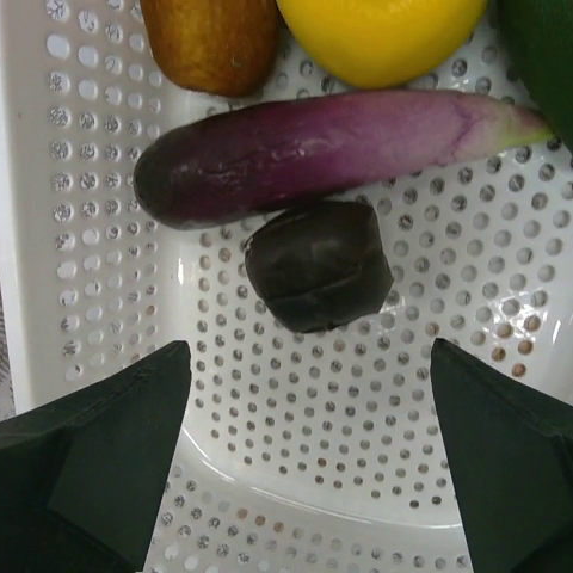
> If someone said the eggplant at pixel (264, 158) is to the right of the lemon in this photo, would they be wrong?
Yes
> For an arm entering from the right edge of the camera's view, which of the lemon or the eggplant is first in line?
The lemon
